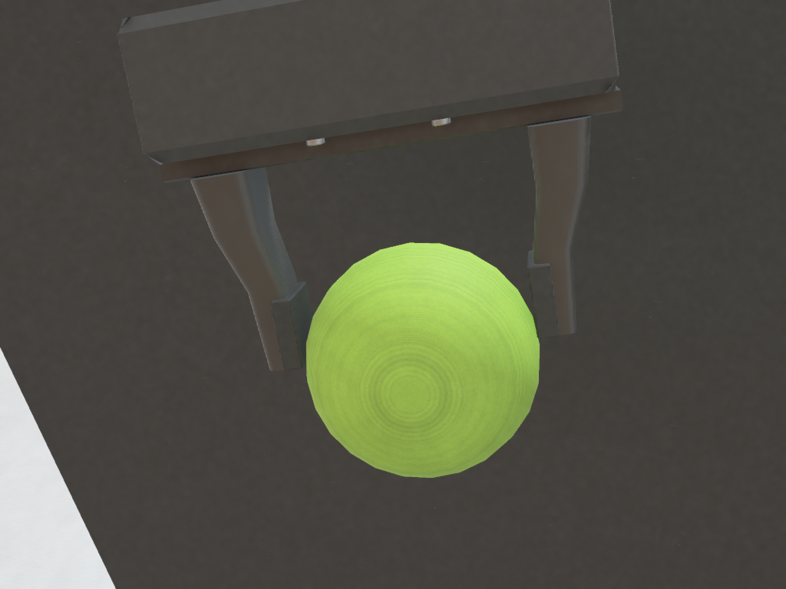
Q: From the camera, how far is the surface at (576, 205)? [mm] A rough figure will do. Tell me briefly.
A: Maybe 291 mm.
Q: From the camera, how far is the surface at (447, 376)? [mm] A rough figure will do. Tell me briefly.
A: Maybe 282 mm.
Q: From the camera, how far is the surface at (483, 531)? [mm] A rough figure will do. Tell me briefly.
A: Maybe 555 mm.
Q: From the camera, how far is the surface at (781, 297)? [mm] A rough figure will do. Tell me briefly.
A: Maybe 411 mm.
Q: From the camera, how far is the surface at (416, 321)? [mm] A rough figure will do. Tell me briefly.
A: Maybe 283 mm.
